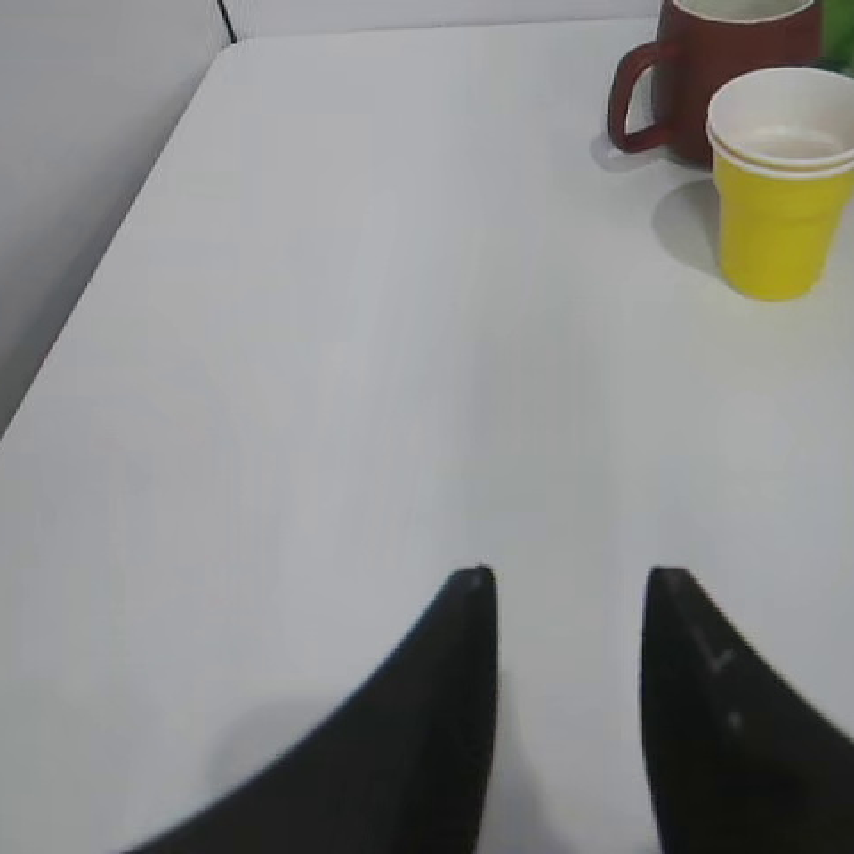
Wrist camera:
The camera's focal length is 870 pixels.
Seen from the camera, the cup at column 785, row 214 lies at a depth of 0.367 m.
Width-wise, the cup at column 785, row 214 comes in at 0.062 m.
